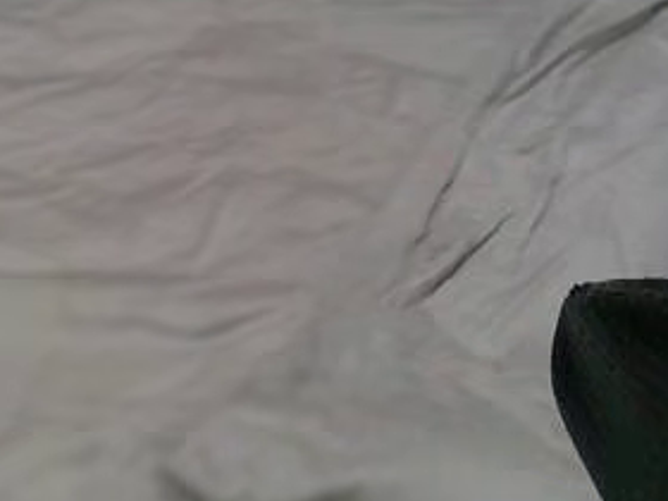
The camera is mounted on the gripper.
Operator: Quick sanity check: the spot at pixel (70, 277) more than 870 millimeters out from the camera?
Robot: No
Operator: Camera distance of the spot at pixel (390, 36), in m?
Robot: 0.630 meters
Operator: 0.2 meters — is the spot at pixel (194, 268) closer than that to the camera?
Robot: No
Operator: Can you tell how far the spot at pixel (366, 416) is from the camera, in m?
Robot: 0.338 meters
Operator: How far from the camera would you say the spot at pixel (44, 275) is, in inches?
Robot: 18.2 inches
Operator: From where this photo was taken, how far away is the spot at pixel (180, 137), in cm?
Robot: 55.5 centimeters
